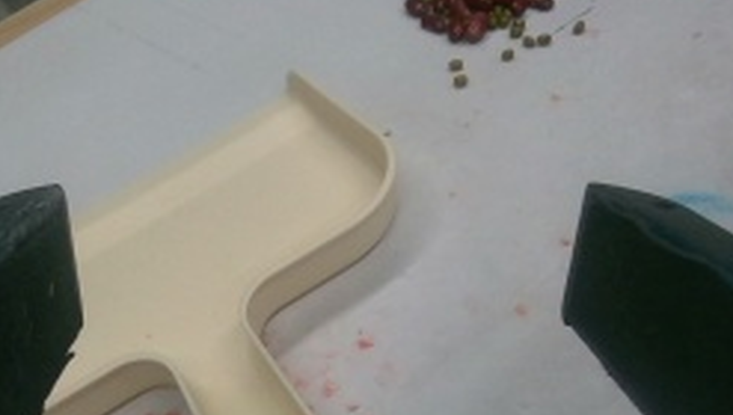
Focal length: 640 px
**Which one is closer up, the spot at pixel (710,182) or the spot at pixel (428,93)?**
spot at pixel (710,182)

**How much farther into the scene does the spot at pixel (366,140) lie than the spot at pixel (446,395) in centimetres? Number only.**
7.0

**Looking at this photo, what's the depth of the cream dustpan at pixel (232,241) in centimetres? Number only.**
22.8

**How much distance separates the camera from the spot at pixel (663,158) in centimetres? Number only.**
22.2

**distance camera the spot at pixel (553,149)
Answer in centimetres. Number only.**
23.4

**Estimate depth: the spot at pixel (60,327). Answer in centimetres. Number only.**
8.8

